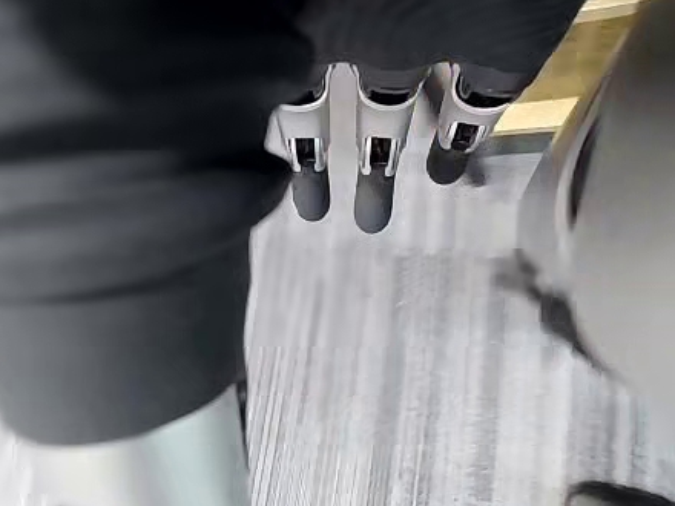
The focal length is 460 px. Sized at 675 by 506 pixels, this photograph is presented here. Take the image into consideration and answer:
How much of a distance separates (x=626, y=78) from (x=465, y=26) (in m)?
0.066

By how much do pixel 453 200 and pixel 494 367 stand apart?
222mm

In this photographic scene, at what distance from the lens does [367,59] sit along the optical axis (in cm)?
7.8

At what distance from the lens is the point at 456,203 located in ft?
2.045

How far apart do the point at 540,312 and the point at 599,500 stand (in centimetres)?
20.6

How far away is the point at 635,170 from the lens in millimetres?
112

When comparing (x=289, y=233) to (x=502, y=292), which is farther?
(x=289, y=233)

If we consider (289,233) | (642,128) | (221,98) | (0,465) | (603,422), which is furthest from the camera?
(0,465)

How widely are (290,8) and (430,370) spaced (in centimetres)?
59.4

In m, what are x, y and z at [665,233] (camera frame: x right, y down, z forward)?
(0.075, -0.005, 0.105)

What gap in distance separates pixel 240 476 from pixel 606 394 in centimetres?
56.8

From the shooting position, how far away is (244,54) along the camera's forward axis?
0.047 meters

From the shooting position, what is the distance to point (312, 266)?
0.700 meters

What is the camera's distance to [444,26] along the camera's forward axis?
0.070 m

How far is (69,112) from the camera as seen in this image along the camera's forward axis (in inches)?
1.61

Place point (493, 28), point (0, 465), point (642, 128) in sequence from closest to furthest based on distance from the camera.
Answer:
1. point (493, 28)
2. point (642, 128)
3. point (0, 465)

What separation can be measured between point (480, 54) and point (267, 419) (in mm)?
680

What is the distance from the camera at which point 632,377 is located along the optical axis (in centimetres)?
13.2

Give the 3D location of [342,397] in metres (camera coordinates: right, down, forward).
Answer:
(0.007, 0.198, 0.645)

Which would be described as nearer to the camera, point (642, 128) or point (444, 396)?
point (642, 128)

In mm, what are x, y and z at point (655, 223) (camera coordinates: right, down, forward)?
(74, -7, 107)

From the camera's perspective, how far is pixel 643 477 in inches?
19.59

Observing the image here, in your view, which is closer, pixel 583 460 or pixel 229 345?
pixel 229 345
